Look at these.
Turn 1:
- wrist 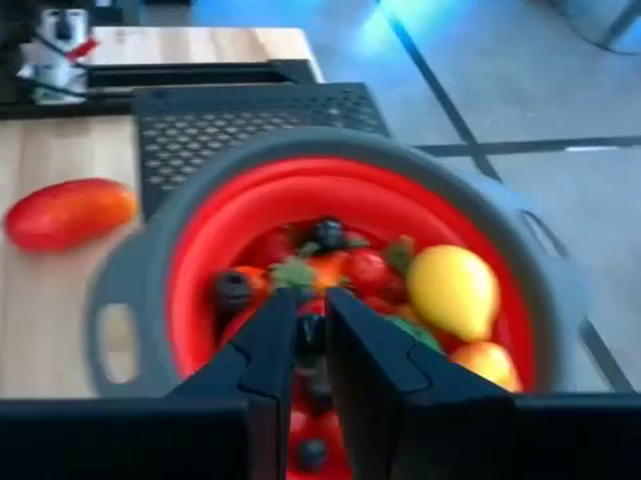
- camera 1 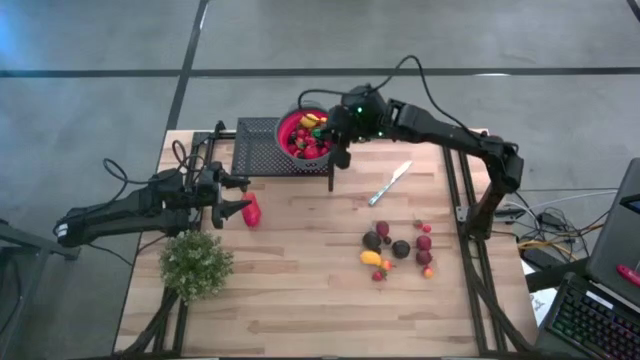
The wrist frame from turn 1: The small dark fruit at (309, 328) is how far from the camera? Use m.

0.106 m

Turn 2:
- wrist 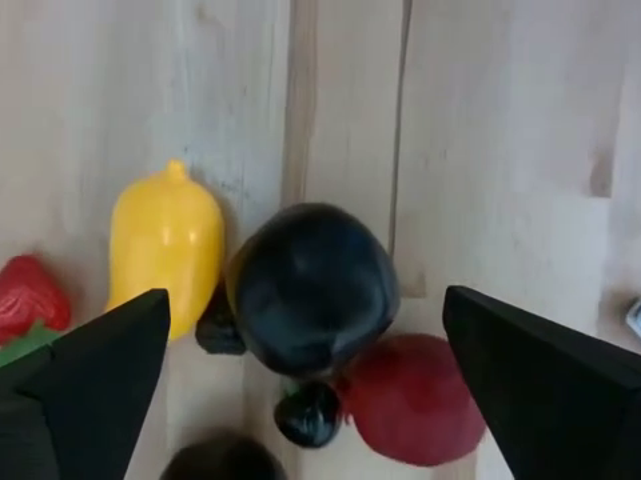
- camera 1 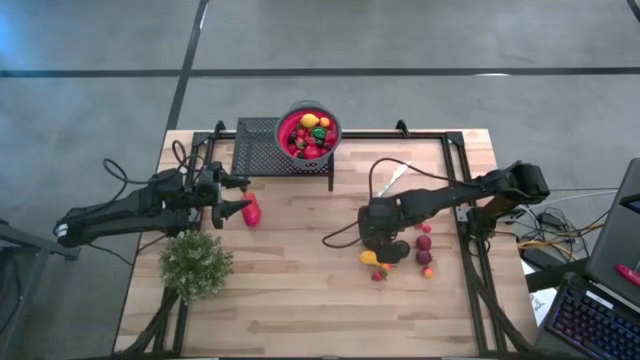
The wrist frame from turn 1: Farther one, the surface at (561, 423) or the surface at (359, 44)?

The surface at (359, 44)

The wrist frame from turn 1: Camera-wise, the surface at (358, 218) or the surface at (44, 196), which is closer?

The surface at (358, 218)

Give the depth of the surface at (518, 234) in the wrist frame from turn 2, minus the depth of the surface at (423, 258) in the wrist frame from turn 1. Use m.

-0.065 m

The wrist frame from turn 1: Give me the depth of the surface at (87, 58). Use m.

0.544 m

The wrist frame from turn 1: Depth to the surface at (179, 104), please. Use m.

0.352 m

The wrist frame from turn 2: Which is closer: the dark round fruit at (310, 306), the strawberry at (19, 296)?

The dark round fruit

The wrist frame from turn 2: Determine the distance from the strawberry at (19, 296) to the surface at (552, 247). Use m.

0.207 m

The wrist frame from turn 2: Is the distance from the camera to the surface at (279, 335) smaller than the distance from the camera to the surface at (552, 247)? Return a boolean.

True

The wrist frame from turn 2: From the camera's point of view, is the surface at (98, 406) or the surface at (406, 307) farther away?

The surface at (406, 307)

